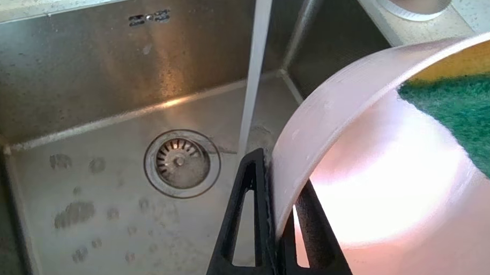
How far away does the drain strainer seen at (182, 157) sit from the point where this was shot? 53.3 centimetres
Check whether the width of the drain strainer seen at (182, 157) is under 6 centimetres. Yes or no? No
